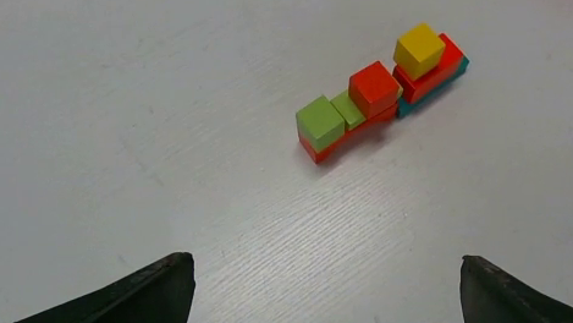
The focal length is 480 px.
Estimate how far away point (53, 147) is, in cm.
37.0
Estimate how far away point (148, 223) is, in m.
0.36
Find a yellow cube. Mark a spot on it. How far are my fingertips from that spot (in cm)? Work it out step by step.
Where the fingertips would meet: pixel (324, 265), depth ≈ 14.9 cm
Yellow cube: pixel (419, 48), depth ≈ 33.2 cm
Ahead = object depth − fingertip depth = 33.2 − 14.9 = 18.3 cm
Right of the fingertips ≈ 6.0 cm
Down from the fingertips ≈ -13.0 cm
Total distance = √(ahead² + right² + down²) = √(18.3² + 6.0² + (-13.0)²) = 23.2 cm
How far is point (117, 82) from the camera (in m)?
0.39
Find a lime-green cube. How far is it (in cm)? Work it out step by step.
Location: (319, 121)
Opposite edges: (306, 106), (334, 141)
Apparent size = √((334 − 306)² + (141 − 106)²) = 45 px
Actual size ≈ 3.0 cm
Distance from the camera = focal length × actual size ÷ apparent size = 480 × 3.0 ÷ 45 = 32.0 cm
